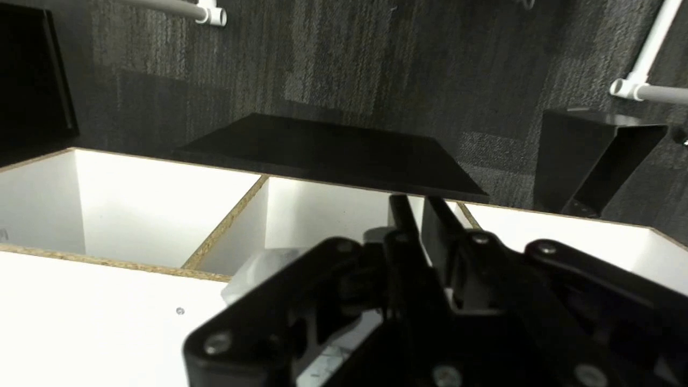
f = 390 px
What distance separates pixel 652,119 from pixel 183,324? [inches] -> 47.6
How far away does pixel 396,198 sit from the point where this was shot? [inches] -> 6.4
Please verify whether the lens is less than 18 inches from pixel 63,94. (yes/no) -> No.
I want to know how far pixel 375,126 is from the camera. [inches] -> 41.9
Checking: how far is pixel 373,30 from my camera right now? [inches] -> 38.9
Please verify whether the lens is less than 72 inches from pixel 25,89. (yes/no) -> Yes.
How far away from the viewer does pixel 652,119 sit? [inches] -> 40.6
From where this photo was taken, how far away is pixel 183,324? [inches] -> 13.0
